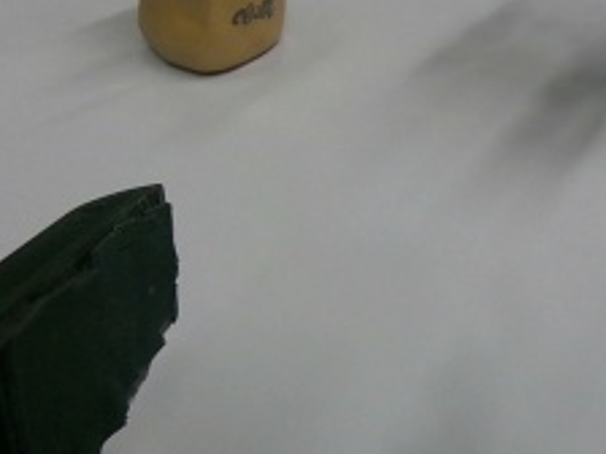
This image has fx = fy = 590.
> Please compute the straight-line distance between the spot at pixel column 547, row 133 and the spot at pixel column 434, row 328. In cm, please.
15.5 cm
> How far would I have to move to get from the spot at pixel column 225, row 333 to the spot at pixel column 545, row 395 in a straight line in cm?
12.0 cm
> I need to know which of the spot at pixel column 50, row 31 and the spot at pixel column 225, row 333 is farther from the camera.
The spot at pixel column 50, row 31
